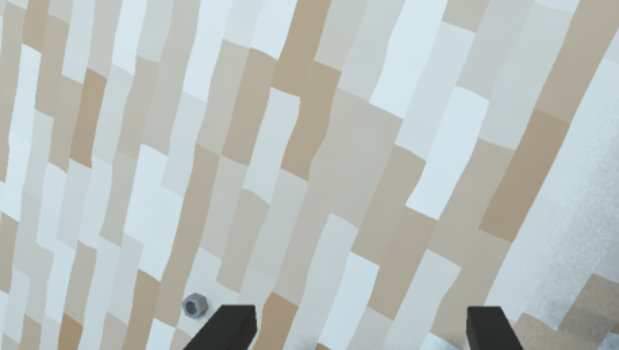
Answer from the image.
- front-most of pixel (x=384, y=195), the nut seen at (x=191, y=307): Pixel (x=384, y=195).
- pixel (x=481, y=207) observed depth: 19.2 centimeters.
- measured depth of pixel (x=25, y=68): 33.4 centimeters.
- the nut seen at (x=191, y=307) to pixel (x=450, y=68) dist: 20.9 centimeters.
